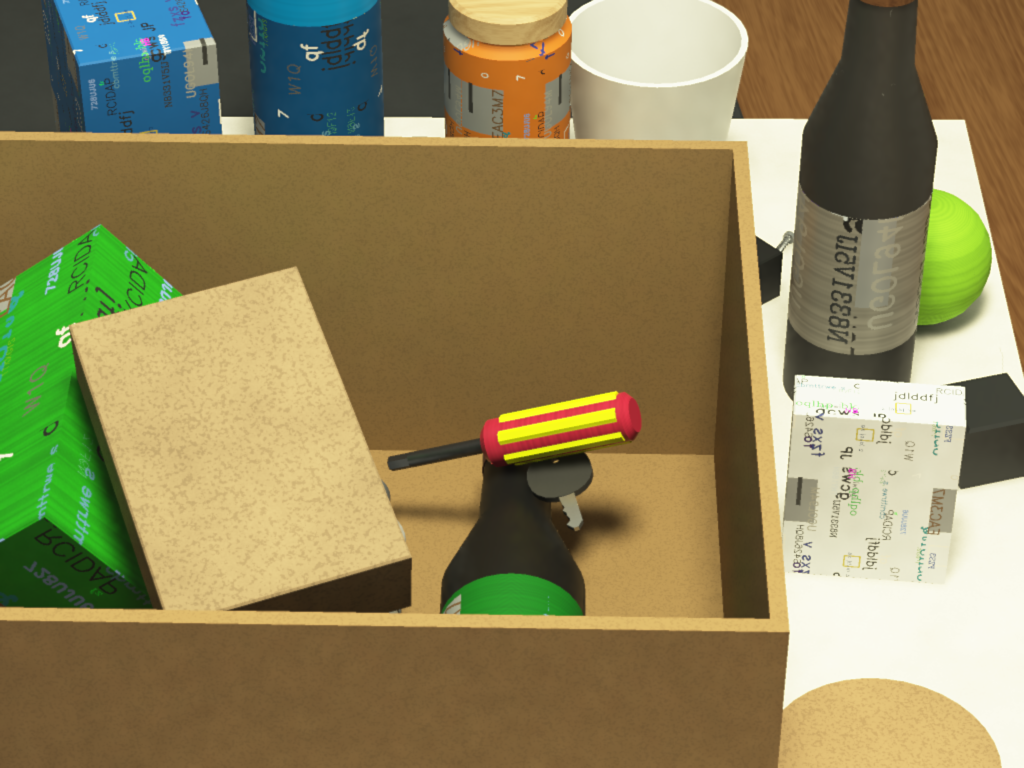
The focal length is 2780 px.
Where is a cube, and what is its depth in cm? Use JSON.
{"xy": [992, 431], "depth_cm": 124.0}
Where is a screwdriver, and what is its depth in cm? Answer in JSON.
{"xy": [541, 433], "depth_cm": 117.3}
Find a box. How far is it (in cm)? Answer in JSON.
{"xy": [872, 478], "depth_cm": 117.5}
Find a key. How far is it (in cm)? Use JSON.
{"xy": [562, 483], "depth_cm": 117.8}
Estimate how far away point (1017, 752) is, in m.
1.130
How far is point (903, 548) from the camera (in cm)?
119.8
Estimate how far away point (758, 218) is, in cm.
142.6
